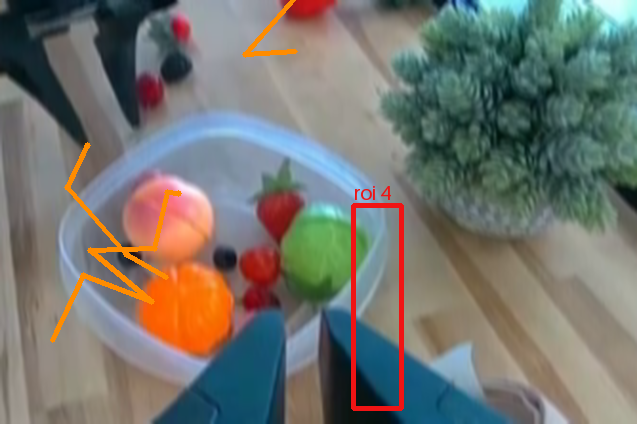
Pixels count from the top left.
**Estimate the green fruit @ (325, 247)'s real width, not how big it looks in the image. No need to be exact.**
That'd be about 2 inches.

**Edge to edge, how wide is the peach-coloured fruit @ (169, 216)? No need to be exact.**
The peach-coloured fruit @ (169, 216): about 2 inches.

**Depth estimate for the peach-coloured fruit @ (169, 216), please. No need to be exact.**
Close to 15 inches.

